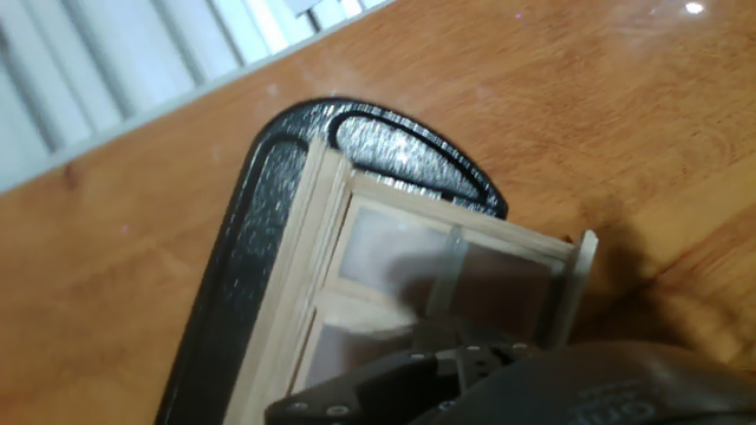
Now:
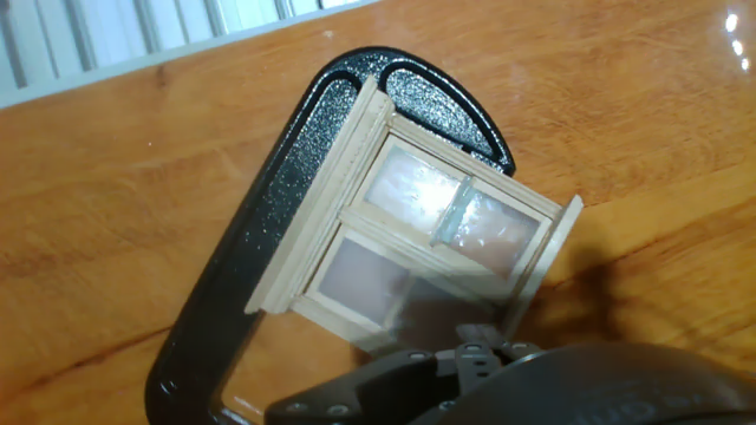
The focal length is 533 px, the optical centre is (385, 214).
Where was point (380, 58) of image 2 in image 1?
[324, 110]
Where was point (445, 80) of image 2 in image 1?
[405, 122]
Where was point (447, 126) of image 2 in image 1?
[418, 173]
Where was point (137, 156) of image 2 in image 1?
[60, 275]
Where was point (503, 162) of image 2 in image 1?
[493, 203]
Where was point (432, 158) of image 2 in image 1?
[409, 215]
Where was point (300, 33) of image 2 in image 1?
[225, 97]
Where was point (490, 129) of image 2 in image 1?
[470, 167]
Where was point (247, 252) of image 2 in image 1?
[210, 365]
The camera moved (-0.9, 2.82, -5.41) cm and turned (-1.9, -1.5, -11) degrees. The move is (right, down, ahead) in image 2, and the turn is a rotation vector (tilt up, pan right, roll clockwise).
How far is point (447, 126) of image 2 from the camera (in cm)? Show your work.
Same point in image 1: (418, 173)
Lens distortion: small
With the camera's turn undone = (418, 173) rotated by (1.9, 1.5, 11) degrees = (441, 164)
Disparity in y = 164 - 126 = 38 px
Pixels from centre = 164 - 214 = -50 px
Depth = (focal length * move down - pixels from centre * move ahead) / disparity = (533 * 2.82 - (-50) * (-5.41)) / 38 = (1503.06 - 270.5) / 38 = 1232.56 / 38 = 32.4 cm
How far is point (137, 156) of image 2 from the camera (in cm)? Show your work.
Same point in image 1: (60, 275)
Lens distortion: small
With the camera's turn undone = (60, 275) rotated by (1.9, 1.5, 11) degrees = (75, 196)
Disparity in x = 75 - 137 = -62 px
Pixels from centre = 75 - 385 = -310 px
Depth = (focal length * move right - pixels from centre * move ahead) / disparity = (533 * (-0.9) - (-310) * (-5.41)) / (-62) = (-479.7 - 1677.1) / (-62) = -2156.8 / (-62) = 34.8 cm
